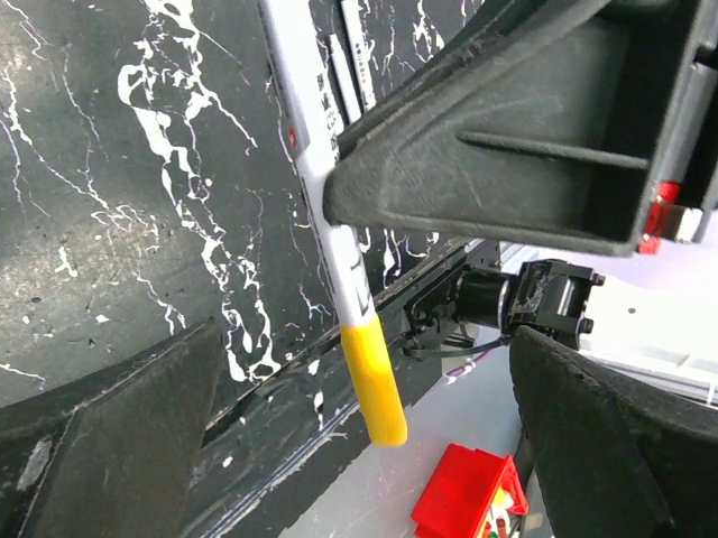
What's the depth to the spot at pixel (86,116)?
Roughly 0.239 metres.
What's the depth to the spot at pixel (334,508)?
Roughly 0.435 metres.
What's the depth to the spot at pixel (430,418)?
Roughly 0.547 metres.
